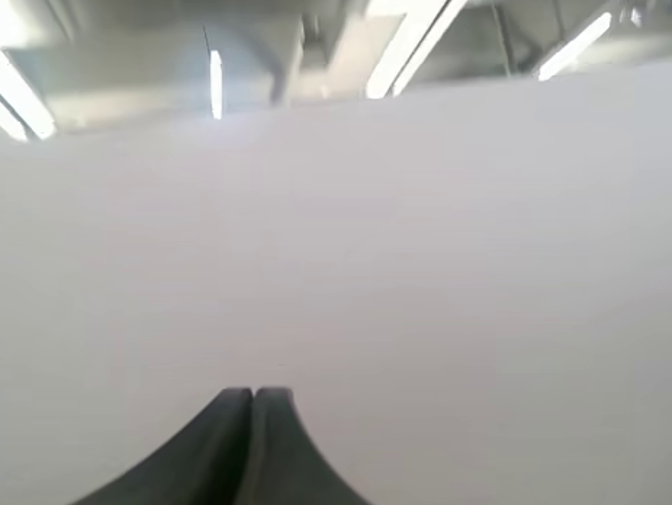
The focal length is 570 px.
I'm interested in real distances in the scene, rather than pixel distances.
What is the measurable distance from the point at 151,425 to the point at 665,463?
45.3 centimetres

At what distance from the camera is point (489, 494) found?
474 millimetres

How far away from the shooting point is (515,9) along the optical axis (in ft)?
14.842

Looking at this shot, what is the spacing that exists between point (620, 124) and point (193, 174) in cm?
39.8

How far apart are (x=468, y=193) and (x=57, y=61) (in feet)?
10.851

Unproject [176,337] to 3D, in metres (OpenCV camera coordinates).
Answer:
(-0.127, 0.068, 0.445)

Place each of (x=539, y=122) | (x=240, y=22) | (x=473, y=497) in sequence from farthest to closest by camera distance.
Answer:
(x=240, y=22)
(x=539, y=122)
(x=473, y=497)

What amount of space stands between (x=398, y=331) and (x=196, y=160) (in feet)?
0.724

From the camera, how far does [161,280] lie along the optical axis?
0.449m

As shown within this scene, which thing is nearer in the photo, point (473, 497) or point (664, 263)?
point (473, 497)

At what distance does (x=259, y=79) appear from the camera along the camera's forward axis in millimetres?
3981

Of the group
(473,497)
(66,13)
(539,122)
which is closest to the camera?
(473,497)

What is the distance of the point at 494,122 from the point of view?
1.697 feet

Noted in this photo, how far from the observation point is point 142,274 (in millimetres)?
448

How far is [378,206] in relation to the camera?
0.488 metres

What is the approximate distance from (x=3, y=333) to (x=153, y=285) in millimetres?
120

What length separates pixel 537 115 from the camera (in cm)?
52.6

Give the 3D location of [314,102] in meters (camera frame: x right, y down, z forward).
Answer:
(-0.019, -0.131, 0.498)

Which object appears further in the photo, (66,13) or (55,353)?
(66,13)

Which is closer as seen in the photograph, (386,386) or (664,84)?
(386,386)

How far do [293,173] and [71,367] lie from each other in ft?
0.777

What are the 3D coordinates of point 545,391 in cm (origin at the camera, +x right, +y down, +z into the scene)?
(18.3, 12.2, 49.4)

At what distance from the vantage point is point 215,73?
3.115 meters
